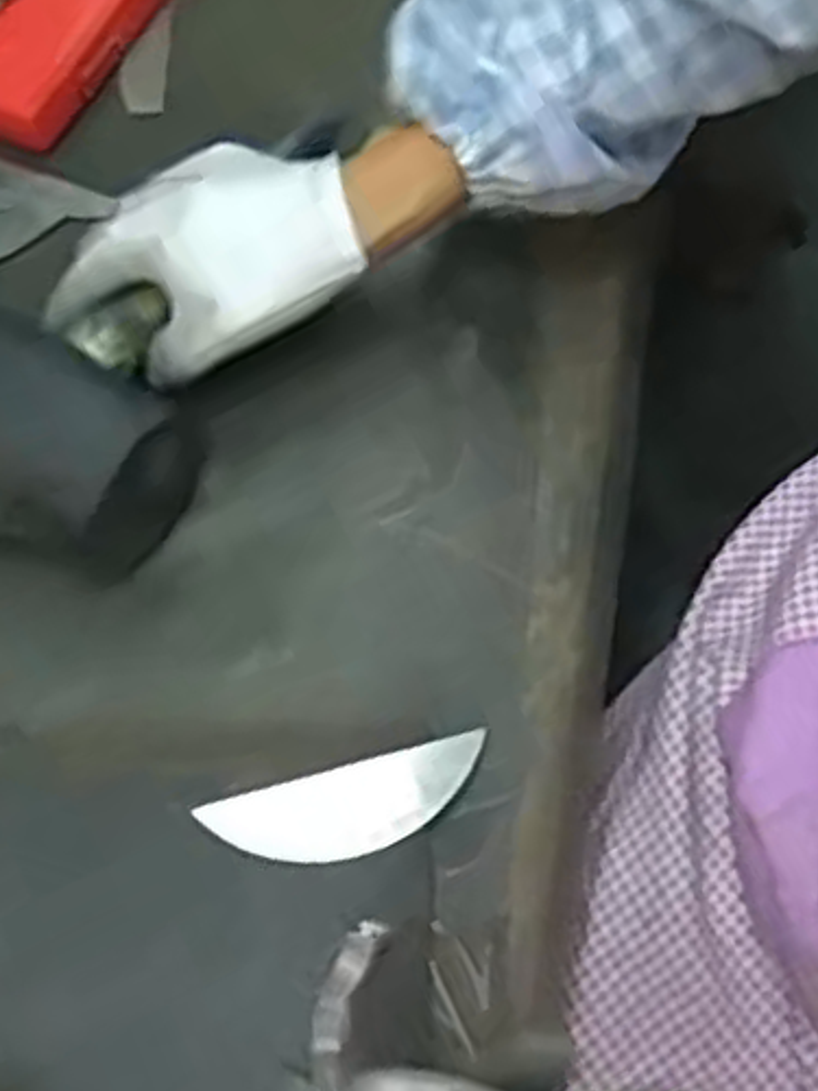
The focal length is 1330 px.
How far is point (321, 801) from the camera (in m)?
0.452
